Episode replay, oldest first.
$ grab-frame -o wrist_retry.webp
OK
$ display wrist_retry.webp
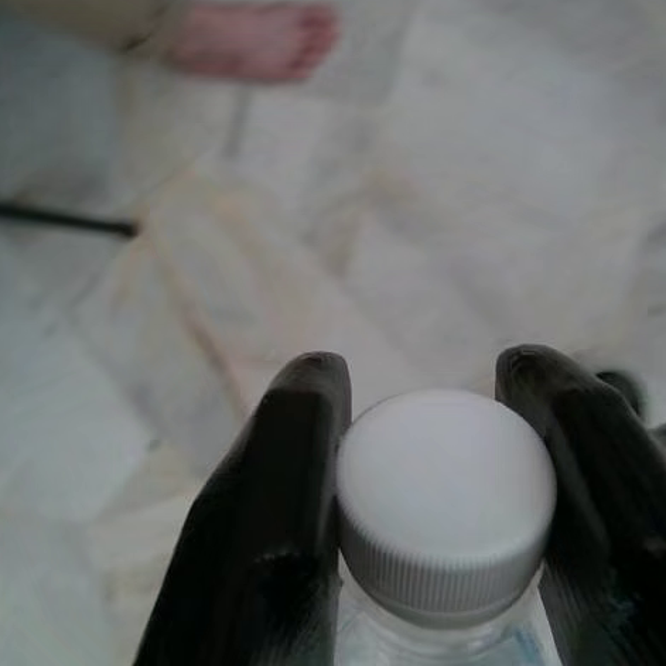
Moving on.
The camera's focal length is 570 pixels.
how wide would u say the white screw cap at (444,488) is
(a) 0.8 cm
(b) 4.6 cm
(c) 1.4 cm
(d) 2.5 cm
d
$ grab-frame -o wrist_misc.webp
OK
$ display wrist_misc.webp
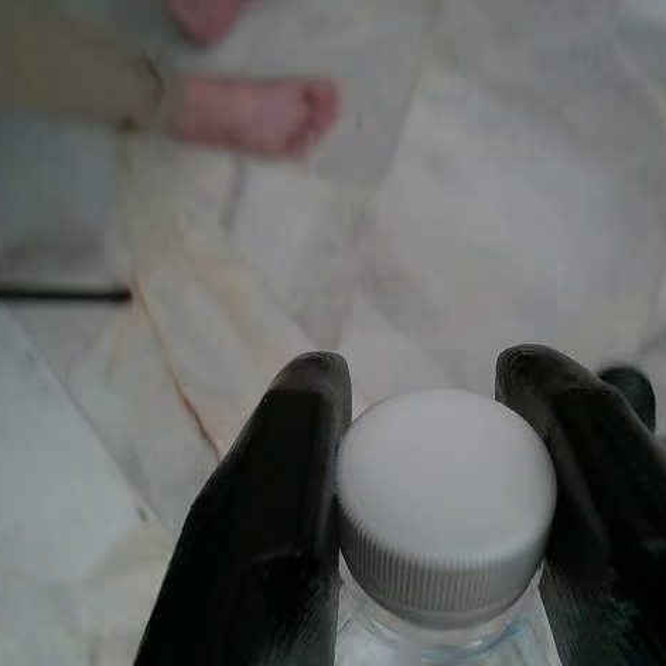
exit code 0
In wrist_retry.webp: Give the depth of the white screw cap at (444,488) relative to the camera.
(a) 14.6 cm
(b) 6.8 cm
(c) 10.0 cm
b
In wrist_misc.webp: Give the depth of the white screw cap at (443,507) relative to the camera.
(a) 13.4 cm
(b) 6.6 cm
b
